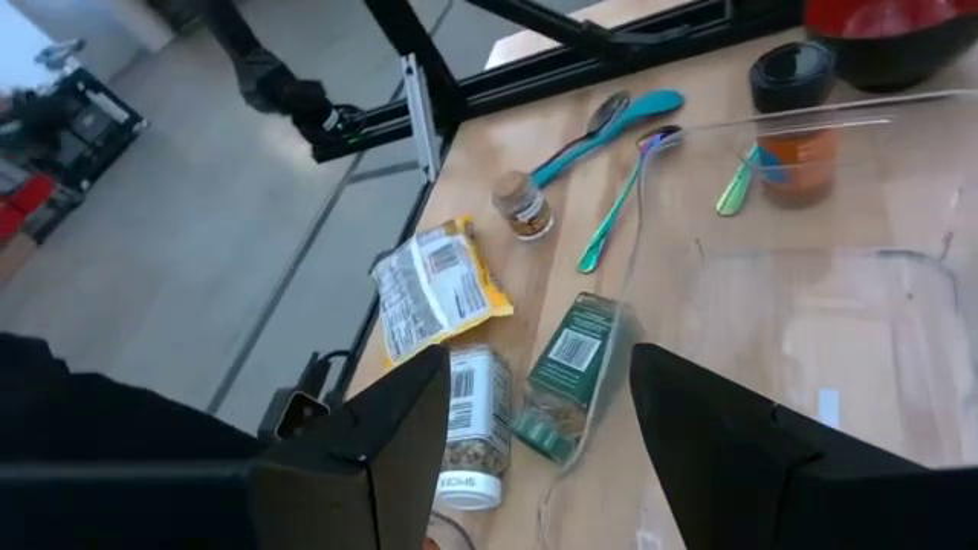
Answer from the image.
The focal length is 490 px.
### Turned upside down by a half turn, would the image show the red bowl near (894,38) in its right half? Format: JSON
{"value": "no"}

### Is the black cap near (792,74) closer to the image's left edge than to its right edge? Format: JSON
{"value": "no"}

### With the gripper at the image centre, which of its sides is more likely to bump the black cap near (792,74), right or left? Format: JSON
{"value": "right"}

